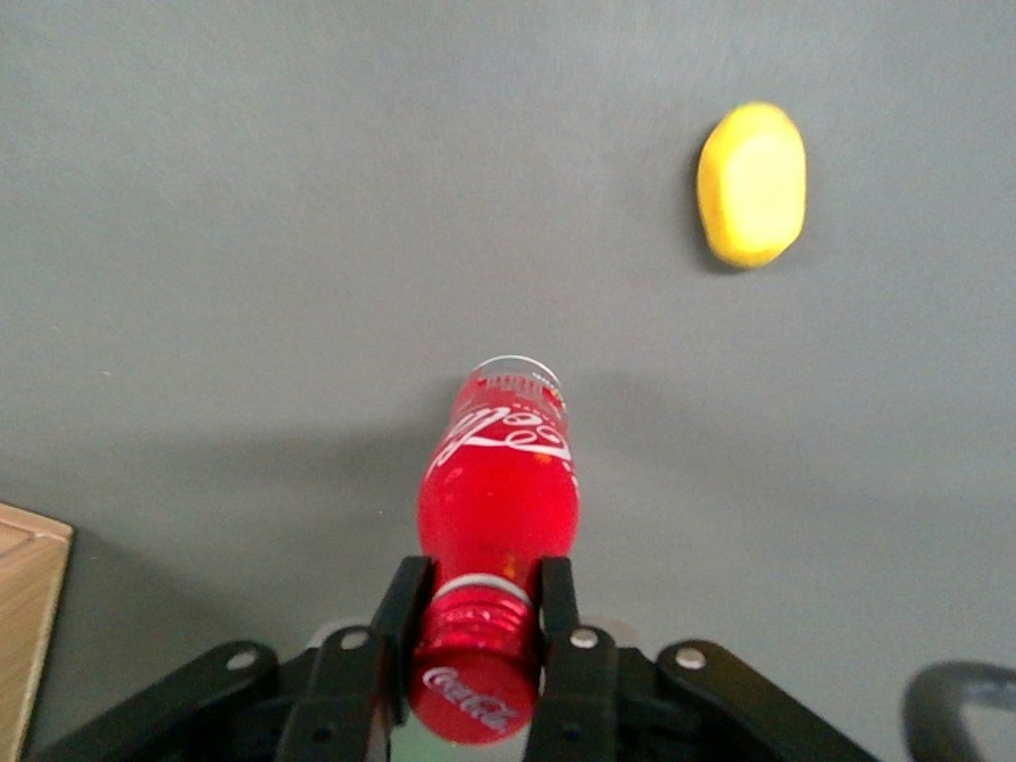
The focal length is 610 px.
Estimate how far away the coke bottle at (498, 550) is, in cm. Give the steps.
True span ≈ 3.8 cm
Endpoints: (422, 548), (567, 553)
Apparent span = √((567 - 422)² + (553 - 548)²) = 145 px
Depth = focal length × true span / apparent span = 610 × 3.8 / 145 = 16.0 cm
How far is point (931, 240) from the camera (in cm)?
36.0
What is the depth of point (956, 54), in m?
0.337
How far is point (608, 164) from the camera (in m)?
0.348
